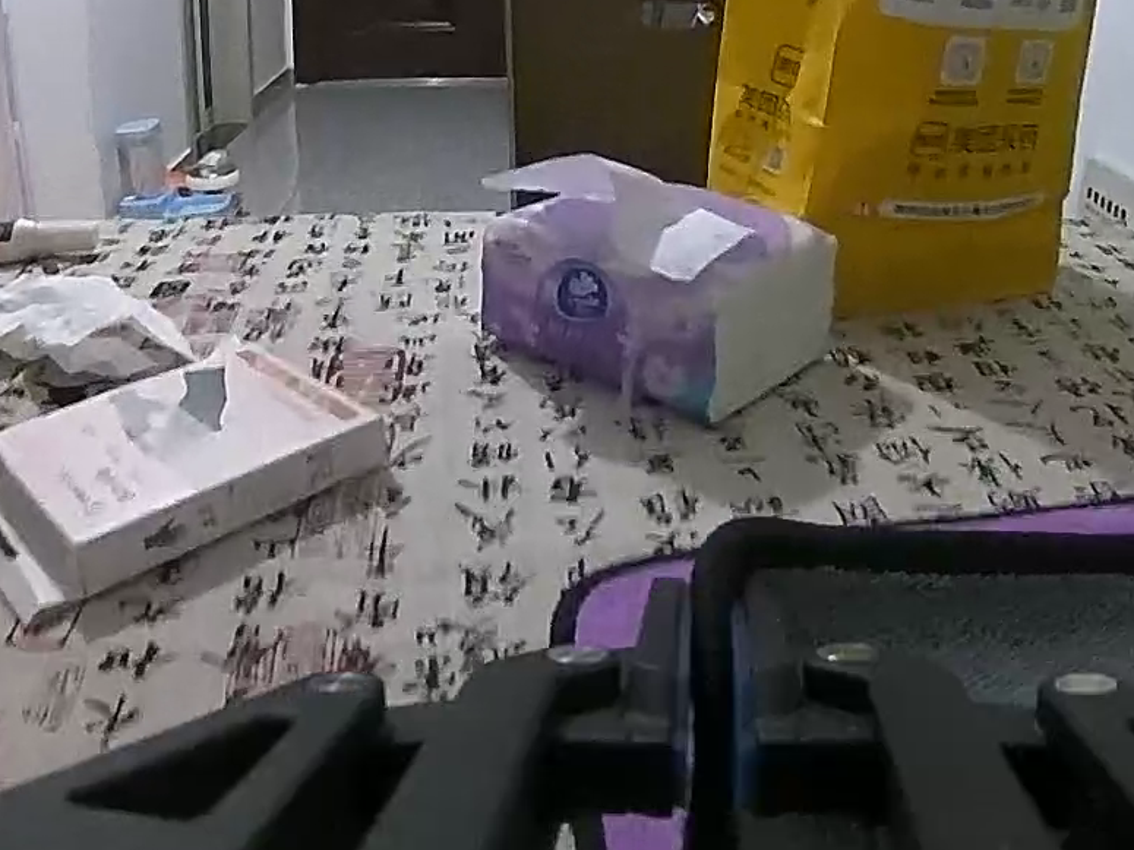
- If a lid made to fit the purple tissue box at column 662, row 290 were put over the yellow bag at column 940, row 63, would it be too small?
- Yes.
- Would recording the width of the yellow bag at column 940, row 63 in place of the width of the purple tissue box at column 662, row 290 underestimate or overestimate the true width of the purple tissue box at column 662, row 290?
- Overestimate.
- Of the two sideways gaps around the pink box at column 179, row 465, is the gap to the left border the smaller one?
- Yes.
